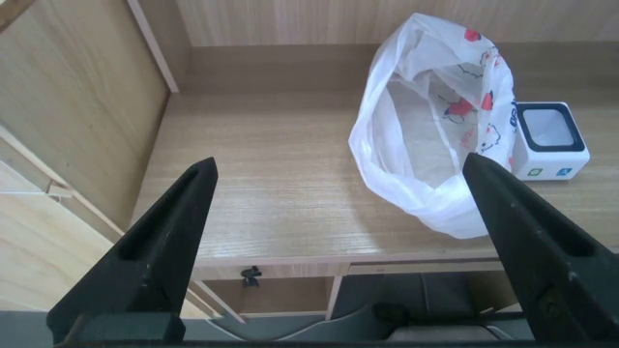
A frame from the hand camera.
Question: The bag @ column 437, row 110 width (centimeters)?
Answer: Around 22 centimeters across.

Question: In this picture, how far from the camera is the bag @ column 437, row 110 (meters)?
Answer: I'd estimate 0.57 meters.

